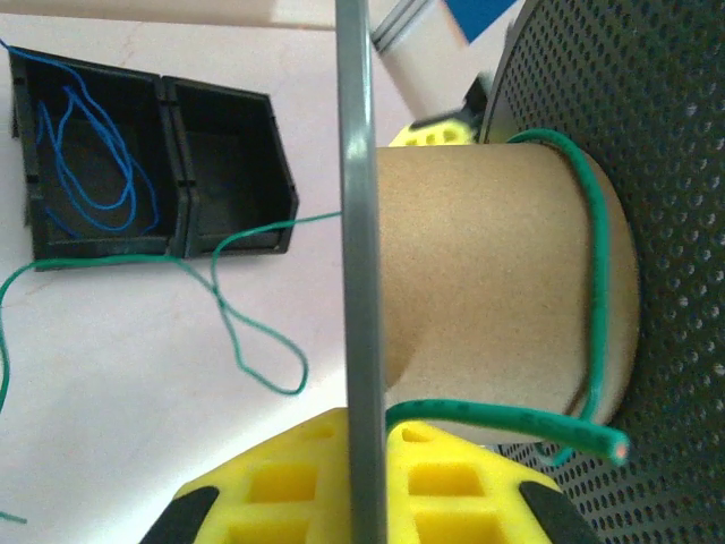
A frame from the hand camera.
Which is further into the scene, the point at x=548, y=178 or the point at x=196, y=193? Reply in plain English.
The farther one is the point at x=196, y=193.
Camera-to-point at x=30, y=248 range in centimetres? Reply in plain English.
The camera is 38.9 cm from the point at x=30, y=248.
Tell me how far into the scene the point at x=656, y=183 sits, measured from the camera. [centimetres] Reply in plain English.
About 9.5 cm.
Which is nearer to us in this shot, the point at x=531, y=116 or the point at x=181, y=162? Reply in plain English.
The point at x=531, y=116.
